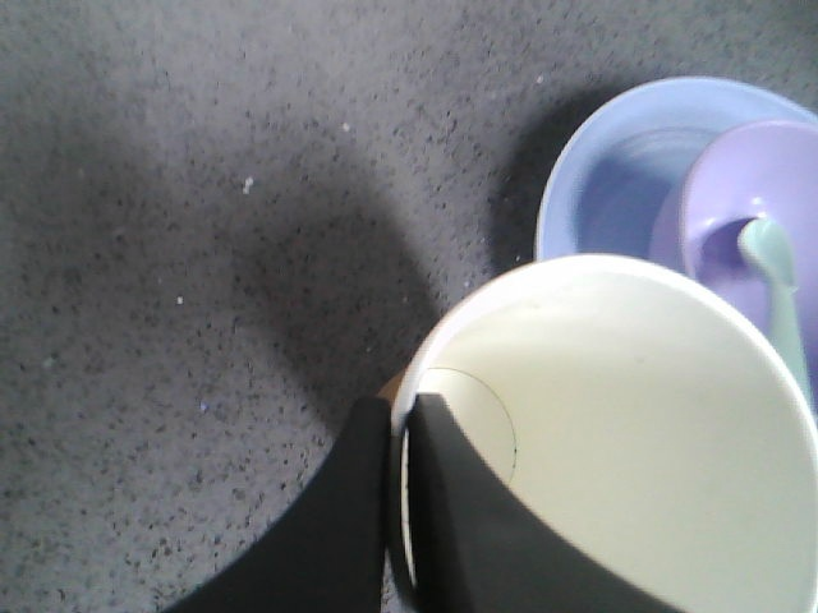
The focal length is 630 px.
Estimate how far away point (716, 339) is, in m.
0.134
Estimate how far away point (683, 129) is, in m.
0.314
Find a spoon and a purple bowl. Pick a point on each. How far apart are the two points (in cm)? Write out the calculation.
Spoon: pixel (764, 248), depth ~ 30.6 cm
Purple bowl: pixel (757, 171), depth ~ 28.8 cm
Difference in the image plane ~ 3.7 cm
Depth difference = 30.6 - 28.8 = 1.8 cm
Total distance = sqrt(difference in the image plane**2 + depth difference**2) = sqrt(3.7**2 + 1.8**2) = 4.1 cm
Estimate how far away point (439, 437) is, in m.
0.097
